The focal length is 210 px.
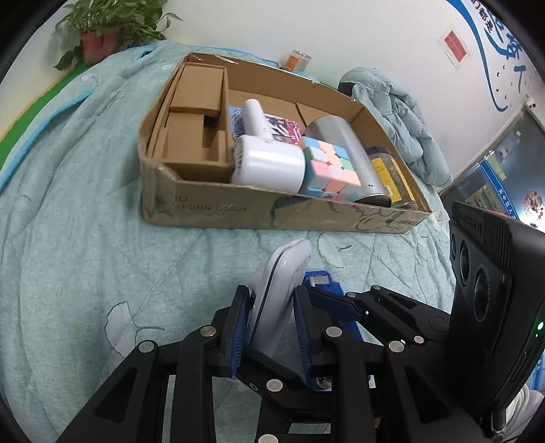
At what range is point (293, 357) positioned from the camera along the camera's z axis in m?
0.184

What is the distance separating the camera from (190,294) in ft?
0.586

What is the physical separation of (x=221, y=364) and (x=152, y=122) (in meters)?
0.225

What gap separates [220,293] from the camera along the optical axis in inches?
7.49

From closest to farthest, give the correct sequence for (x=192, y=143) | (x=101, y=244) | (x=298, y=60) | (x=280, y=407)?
(x=280, y=407) < (x=101, y=244) < (x=192, y=143) < (x=298, y=60)

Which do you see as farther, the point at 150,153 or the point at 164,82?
the point at 164,82

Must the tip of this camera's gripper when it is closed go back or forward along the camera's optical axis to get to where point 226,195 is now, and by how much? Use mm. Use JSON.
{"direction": "forward", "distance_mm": 43}

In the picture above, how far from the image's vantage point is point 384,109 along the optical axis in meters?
0.473

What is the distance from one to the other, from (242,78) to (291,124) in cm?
18.9

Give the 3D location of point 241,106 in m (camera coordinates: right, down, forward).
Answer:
(-0.061, -0.254, 0.352)

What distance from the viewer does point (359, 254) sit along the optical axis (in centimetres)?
28.4

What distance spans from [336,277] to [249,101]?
25.8 cm

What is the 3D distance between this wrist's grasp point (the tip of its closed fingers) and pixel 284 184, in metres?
0.096

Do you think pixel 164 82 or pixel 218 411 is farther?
pixel 164 82

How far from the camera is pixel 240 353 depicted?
9.2 centimetres

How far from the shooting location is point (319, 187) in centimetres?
19.7

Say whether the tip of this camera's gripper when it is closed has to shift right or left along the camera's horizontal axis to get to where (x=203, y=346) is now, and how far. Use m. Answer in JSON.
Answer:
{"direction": "left", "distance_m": 0.026}

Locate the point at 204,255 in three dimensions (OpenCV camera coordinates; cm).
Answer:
(-6.8, 1.9, 20.2)

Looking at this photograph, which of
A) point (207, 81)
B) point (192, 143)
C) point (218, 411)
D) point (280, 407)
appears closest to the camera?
point (280, 407)

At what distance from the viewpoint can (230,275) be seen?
0.666 ft

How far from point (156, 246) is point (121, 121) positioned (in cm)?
23.9

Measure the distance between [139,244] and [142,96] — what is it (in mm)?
313

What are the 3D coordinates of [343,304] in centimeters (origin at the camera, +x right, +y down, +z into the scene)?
(5.0, 4.8, 13.7)

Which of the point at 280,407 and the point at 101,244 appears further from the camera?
the point at 101,244

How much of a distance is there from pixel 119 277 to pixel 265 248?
157 millimetres

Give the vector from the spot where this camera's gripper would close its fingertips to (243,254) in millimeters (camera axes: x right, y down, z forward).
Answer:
(-30, -15, 89)

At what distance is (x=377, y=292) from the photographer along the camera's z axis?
14.2 centimetres
